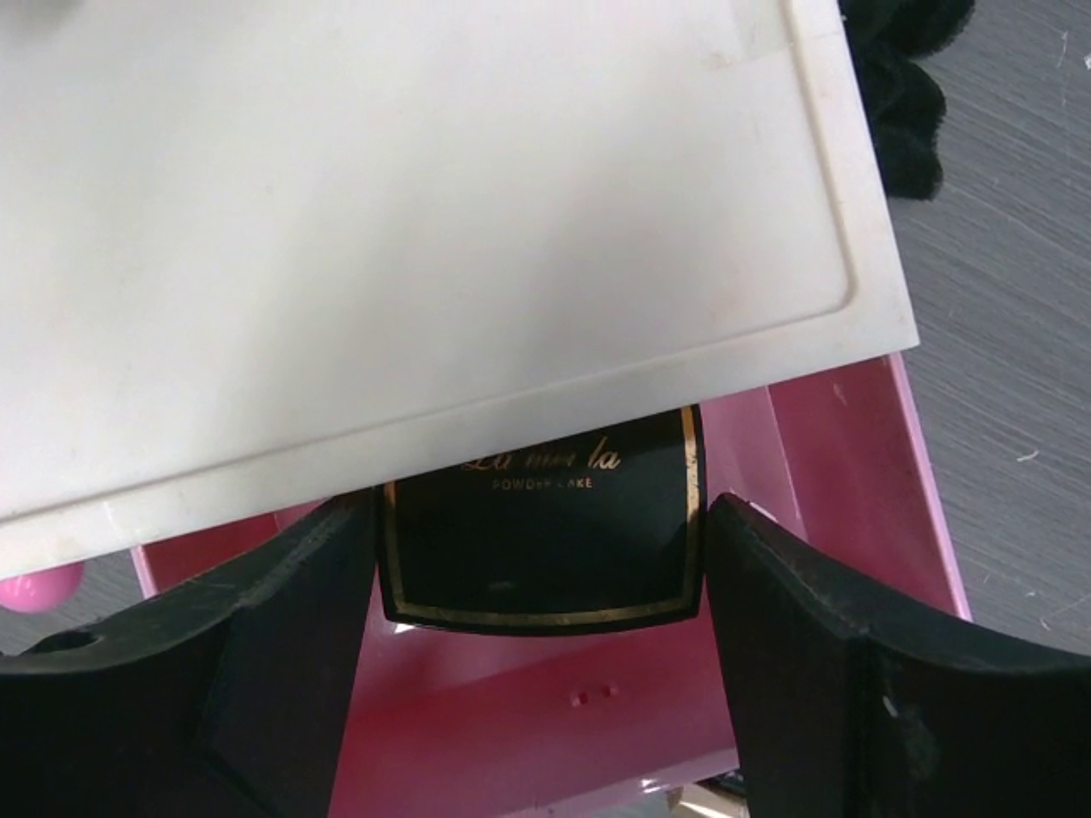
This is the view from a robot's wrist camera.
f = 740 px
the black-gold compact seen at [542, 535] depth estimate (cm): 13.3
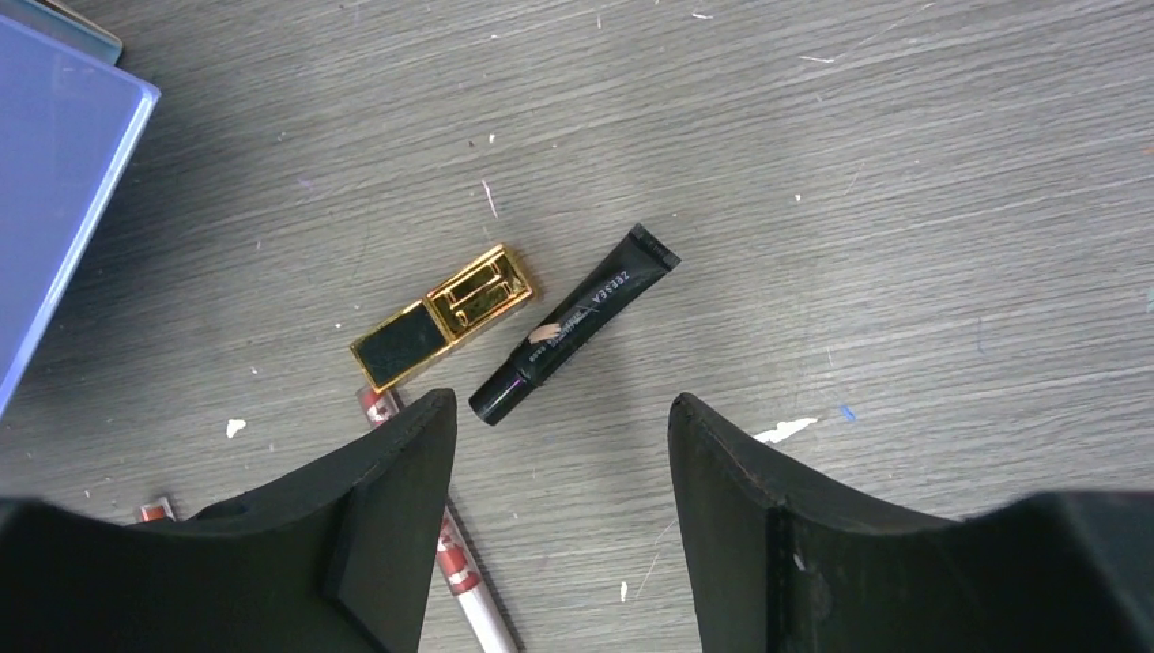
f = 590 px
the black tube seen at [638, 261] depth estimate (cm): 22.1
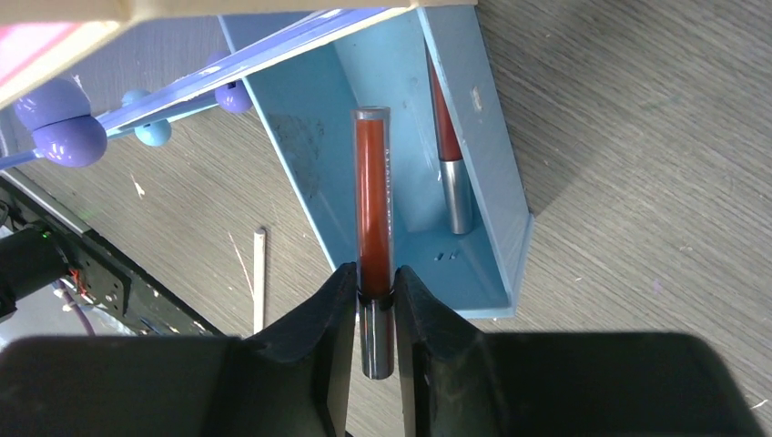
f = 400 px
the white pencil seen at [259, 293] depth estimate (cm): 32.2
